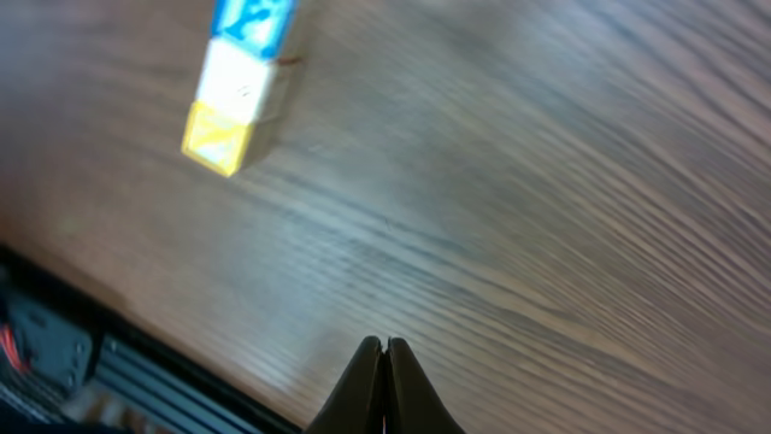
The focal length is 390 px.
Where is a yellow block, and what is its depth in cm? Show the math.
Position in the image: (215, 142)
Endpoints: (187, 127), (244, 153)
Size in pixels = sqrt((244 - 187)^2 + (153 - 127)^2) = 63 px
Actual size: about 3.2 cm
Distance = focal length * actual size / size in pixels = 390 * 3.2 / 63 = 19.8 cm
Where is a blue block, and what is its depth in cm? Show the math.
Position in the image: (253, 22)
Endpoints: (212, 30), (287, 30)
Size in pixels = 287 - 212 = 75 px
Actual size: about 3.4 cm
Distance = focal length * actual size / size in pixels = 390 * 3.4 / 75 = 17.7 cm
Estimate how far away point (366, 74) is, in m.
0.193
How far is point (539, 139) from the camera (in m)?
0.186
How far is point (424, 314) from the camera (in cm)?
23.9
